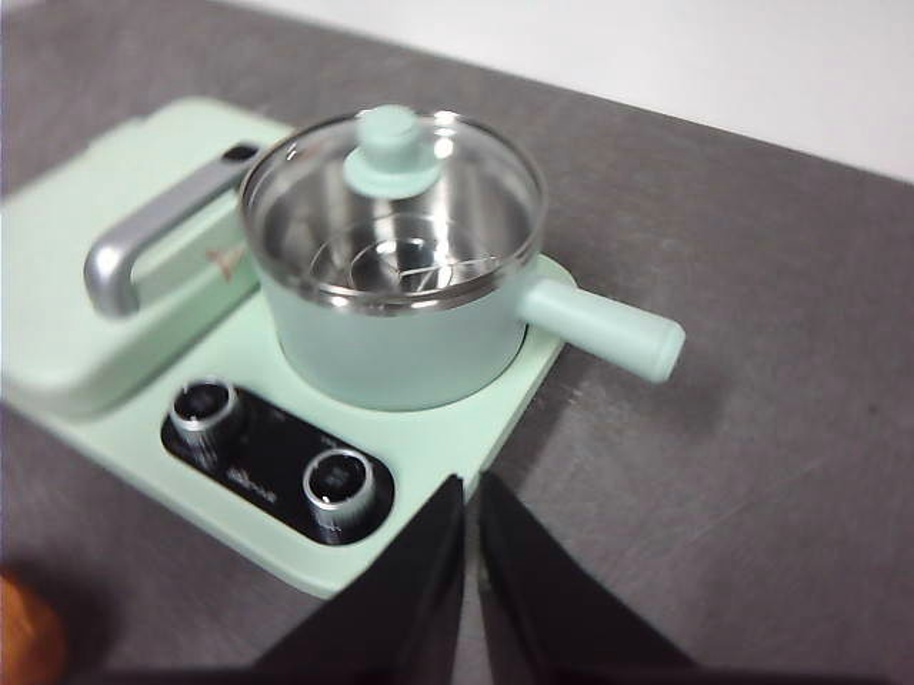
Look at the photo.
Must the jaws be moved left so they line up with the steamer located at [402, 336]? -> yes
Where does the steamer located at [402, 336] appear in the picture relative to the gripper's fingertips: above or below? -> above
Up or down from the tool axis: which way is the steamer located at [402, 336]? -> down
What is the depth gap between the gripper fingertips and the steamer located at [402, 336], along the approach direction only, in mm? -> about 180 millimetres
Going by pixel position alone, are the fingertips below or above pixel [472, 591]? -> above
